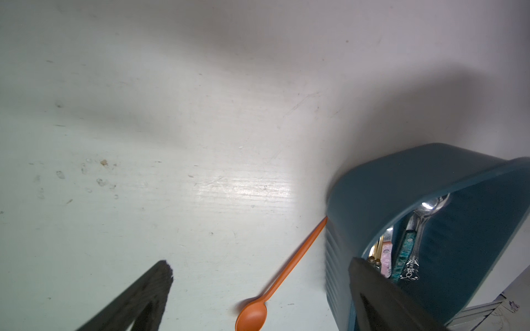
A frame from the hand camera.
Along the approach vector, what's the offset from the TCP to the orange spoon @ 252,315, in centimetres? 6.5 centimetres
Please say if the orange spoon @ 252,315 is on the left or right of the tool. Left
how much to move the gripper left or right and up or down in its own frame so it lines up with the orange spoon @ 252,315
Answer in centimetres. Left by 1.2 centimetres, then down by 17.7 centimetres
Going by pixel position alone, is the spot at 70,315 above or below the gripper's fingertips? Below
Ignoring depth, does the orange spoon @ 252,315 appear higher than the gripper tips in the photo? No
